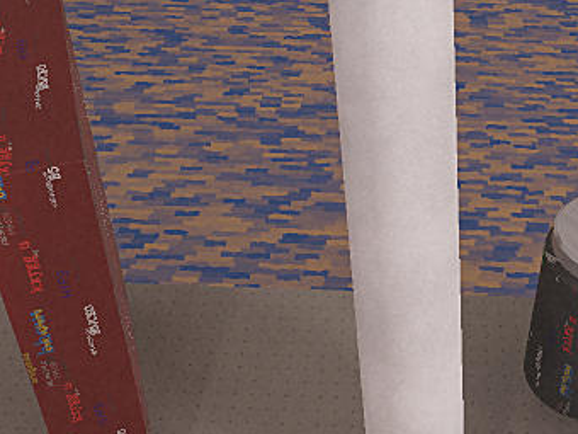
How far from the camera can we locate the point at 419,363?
37.1 centimetres

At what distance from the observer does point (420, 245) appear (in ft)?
1.134

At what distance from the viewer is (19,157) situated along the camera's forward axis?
1.467 ft

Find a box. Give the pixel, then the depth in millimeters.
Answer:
(53, 239), 469 millimeters

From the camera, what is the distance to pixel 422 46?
0.310 m

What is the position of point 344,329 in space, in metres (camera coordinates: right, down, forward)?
(0.043, 0.086, 0.745)

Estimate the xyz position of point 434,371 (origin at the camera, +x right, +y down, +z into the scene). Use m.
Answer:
(0.057, 0.060, 0.374)

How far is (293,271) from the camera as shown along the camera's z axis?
2102mm

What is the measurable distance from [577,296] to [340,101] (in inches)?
12.64

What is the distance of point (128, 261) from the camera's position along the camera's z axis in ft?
7.051

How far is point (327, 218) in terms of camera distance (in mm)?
2222

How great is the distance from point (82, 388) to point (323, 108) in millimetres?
2047

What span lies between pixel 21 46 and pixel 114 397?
0.199 metres

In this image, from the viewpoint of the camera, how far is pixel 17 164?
17.46 inches
